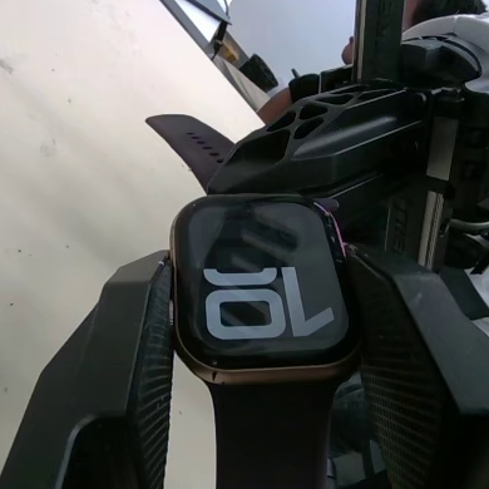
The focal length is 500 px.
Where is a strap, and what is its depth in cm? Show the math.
Pixel: (272, 426)
Edges: (217, 450), (326, 450)
Size in pixels = 326 − 217 = 109 px
True size ≈ 2.0 cm
Depth = focal length × true size ÷ size in pixels = 500 × 2.0 ÷ 109 = 9.2 cm
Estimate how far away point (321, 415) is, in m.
0.088
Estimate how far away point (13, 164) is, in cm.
23.3
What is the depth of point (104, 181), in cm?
28.2
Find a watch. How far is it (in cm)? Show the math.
Pixel: (265, 307)
Edges: (183, 360), (356, 352)
Size in pixels = √((356 − 183)² + (360 − 352)²) = 173 px
True size ≈ 2.9 cm
Depth = focal length × true size ÷ size in pixels = 500 × 2.9 ÷ 173 = 8.4 cm
